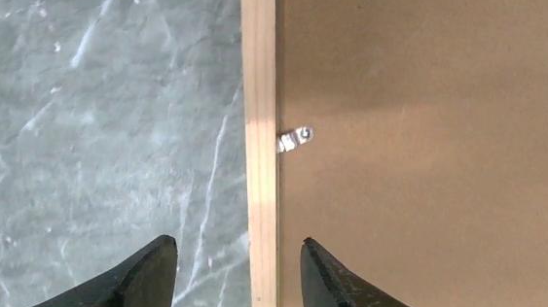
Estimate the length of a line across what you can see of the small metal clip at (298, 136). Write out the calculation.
Physical size ≈ 2.0 cm
Endpoints: (276, 145), (313, 131)
Size in the image = √((313 − 276)² + (145 − 131)²) = 40 px
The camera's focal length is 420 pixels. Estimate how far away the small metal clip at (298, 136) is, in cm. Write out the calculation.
Distance from the camera = focal length × physical size ÷ size in the image = 420 × 2.0 ÷ 40 = 21.0 cm
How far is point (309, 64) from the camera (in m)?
0.20
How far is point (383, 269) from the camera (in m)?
0.24
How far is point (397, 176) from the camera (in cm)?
22.1
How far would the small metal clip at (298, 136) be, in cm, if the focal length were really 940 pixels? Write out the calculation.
Distance from the camera = focal length × physical size ÷ size in the image = 940 × 2.0 ÷ 40 = 47.0 cm
